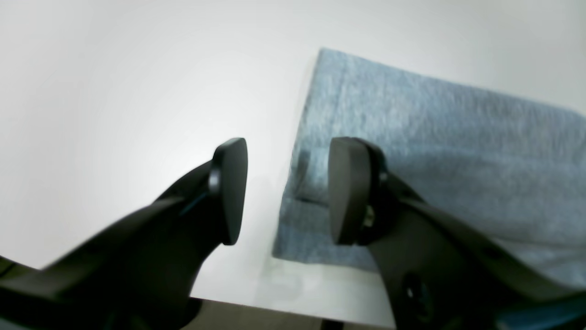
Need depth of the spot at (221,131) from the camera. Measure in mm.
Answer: 205
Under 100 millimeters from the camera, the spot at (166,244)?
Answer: Yes
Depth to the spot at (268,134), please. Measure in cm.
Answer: 20.4
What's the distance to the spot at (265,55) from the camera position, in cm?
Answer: 20.9
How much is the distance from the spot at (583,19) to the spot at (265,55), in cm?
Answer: 26.7
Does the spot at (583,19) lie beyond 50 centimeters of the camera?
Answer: No
